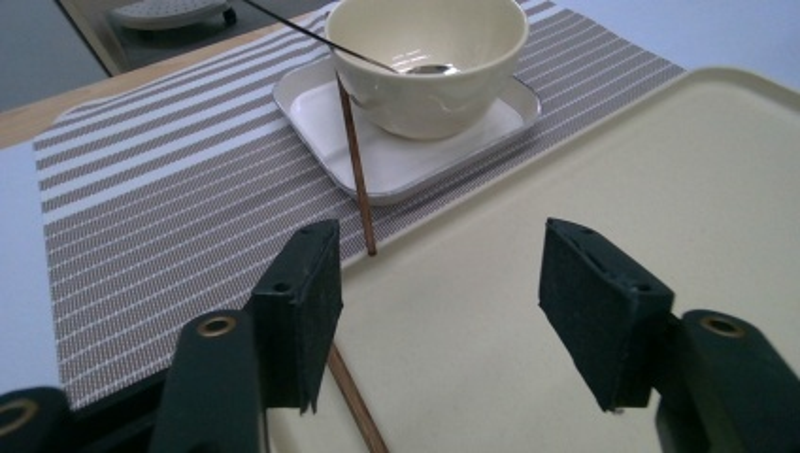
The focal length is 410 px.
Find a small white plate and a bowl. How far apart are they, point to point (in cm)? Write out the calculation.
Small white plate: pixel (404, 165), depth ≈ 26.3 cm
Bowl: pixel (465, 33), depth ≈ 28.6 cm
Difference across the image ≈ 10.5 cm
Depth difference = 28.6 - 26.3 = 2.3 cm
Total distance = √(difference across the image² + depth difference²) = √(10.5² + 2.3²) = 10.7 cm
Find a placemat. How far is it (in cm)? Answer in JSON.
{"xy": [183, 182], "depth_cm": 26.7}
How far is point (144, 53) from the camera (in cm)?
154.8
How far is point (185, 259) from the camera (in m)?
0.229
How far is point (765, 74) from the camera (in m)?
0.309
